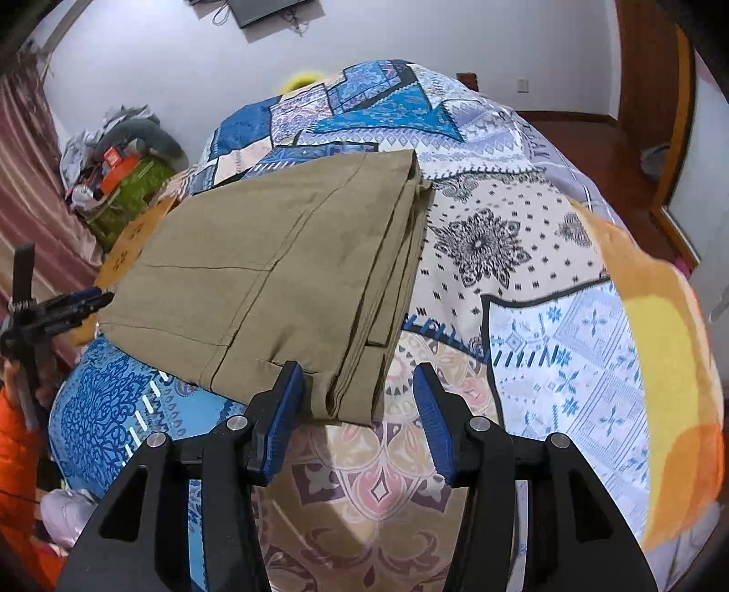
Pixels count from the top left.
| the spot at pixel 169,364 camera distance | 12.9 cm |
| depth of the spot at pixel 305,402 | 11.3 cm |
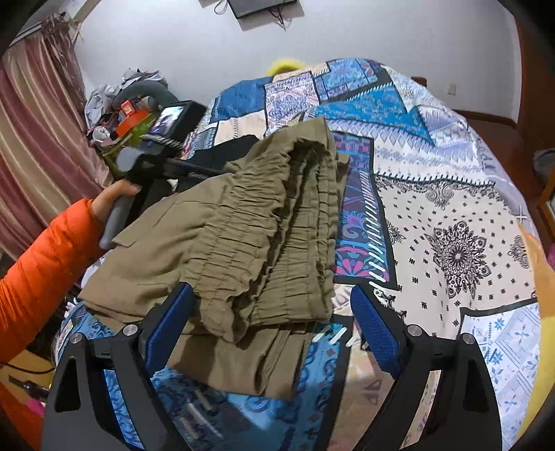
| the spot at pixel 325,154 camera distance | 19.7 cm |
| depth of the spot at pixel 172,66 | 114.8 cm |
